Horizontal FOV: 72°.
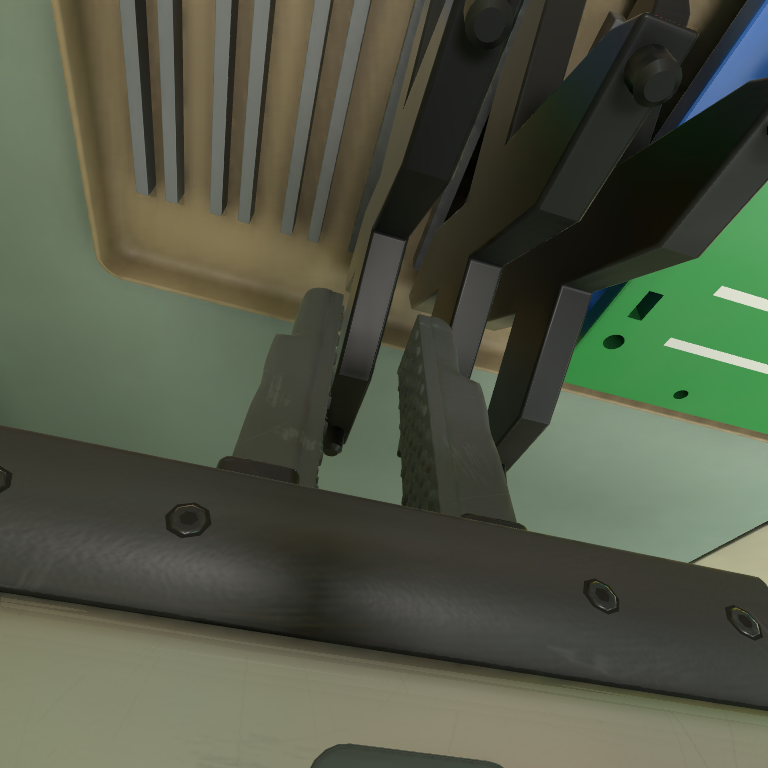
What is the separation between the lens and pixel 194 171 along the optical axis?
23.3 cm

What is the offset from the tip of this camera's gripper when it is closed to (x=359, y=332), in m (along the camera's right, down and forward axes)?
(-0.004, -0.002, 0.015)

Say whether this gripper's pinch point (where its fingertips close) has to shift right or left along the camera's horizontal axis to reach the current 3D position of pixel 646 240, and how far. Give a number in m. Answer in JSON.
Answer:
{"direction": "right", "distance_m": 0.068}

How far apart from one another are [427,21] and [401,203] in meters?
0.057

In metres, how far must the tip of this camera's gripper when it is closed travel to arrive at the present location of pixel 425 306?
0.088

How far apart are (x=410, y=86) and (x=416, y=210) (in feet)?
0.135

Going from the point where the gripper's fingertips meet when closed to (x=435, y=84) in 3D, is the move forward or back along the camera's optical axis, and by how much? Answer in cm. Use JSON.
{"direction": "back", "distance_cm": 4.9}

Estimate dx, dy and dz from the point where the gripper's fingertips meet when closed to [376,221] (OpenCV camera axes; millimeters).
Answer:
(1, -33, 3)

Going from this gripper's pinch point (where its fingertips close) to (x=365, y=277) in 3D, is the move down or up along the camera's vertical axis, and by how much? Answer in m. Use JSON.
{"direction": "up", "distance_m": 0.018}

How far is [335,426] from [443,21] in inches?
4.99

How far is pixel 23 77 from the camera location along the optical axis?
212 millimetres

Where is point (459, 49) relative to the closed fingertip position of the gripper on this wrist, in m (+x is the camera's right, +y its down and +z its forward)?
(0.017, -0.048, -0.054)

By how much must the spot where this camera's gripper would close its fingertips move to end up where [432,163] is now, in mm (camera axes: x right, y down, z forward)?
(14, -33, -37)

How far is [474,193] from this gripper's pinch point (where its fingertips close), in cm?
6.7

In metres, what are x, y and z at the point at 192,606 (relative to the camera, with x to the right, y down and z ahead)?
(-0.018, 0.021, 0.050)

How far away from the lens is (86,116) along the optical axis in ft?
0.678

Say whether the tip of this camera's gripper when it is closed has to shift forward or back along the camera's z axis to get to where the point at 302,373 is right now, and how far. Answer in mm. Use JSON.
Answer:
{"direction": "back", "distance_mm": 45}

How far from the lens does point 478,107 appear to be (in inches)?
4.15

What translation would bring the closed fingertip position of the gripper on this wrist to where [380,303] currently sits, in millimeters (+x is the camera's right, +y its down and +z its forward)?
(2, -11, 14)

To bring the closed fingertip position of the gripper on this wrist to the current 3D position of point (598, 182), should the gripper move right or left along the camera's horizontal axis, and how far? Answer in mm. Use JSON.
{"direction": "right", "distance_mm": 50}
